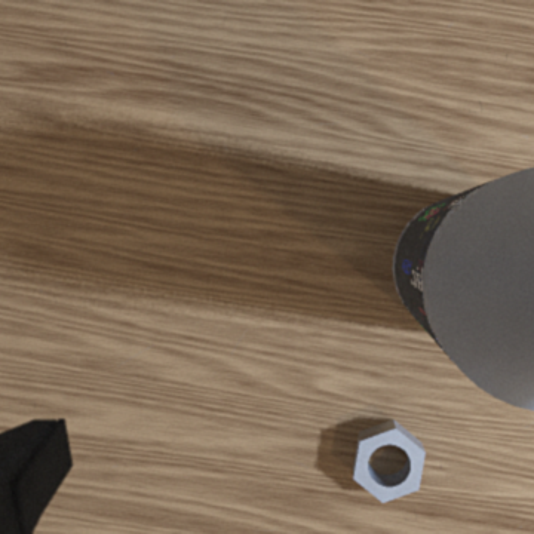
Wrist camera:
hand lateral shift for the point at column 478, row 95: right by 2.3 in
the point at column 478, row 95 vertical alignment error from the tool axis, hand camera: up by 1.2 in
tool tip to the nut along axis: 7.3 in
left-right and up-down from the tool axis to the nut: right by 0.7 in, then down by 5.8 in
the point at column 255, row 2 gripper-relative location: left by 2.0 in, then up by 2.9 in, then forward by 10.4 in
